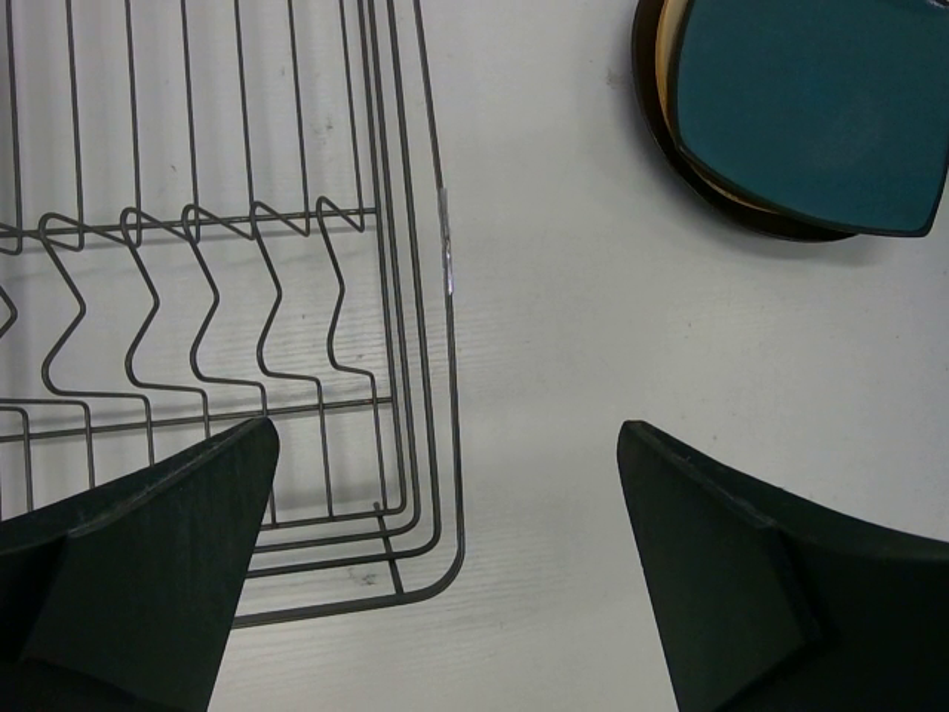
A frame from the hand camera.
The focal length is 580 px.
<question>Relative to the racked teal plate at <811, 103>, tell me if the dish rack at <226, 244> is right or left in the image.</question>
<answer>Left</answer>
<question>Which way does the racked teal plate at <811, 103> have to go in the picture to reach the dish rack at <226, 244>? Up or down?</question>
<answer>Down</answer>
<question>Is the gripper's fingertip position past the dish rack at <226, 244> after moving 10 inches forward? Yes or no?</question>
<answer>Yes</answer>
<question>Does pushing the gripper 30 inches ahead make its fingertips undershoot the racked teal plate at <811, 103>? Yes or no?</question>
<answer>No</answer>
